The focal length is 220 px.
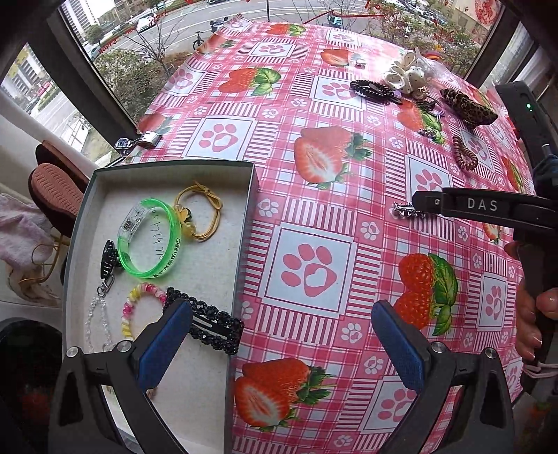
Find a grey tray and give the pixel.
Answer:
[246,244]

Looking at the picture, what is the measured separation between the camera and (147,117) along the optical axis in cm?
23.5

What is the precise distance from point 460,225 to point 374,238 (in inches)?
5.00

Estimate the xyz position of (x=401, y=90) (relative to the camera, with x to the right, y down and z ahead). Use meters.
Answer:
(0.188, -0.231, 0.237)

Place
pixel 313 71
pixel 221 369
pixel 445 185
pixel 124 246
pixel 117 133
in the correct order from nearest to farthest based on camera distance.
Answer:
pixel 221 369, pixel 124 246, pixel 445 185, pixel 313 71, pixel 117 133

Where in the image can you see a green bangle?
(149,241)

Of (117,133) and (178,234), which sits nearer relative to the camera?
(178,234)

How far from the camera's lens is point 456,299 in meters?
0.17

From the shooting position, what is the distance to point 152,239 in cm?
18.8

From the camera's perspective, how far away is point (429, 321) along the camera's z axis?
0.544 feet

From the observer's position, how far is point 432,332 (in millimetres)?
163

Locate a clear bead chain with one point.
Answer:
(93, 314)

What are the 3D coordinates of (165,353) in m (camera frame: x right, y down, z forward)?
(-0.051, 0.050, 0.075)

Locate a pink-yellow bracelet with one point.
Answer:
(139, 300)

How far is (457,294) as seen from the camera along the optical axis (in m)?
0.17

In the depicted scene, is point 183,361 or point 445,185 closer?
point 183,361

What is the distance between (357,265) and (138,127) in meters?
0.33

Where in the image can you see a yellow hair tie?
[205,217]

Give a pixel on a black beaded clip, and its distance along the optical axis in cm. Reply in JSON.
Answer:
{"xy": [209, 327], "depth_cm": 13.8}

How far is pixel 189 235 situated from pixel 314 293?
0.12m

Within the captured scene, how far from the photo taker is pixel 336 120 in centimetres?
22.6

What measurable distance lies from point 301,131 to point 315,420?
301 millimetres

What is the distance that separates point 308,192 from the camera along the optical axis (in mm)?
202
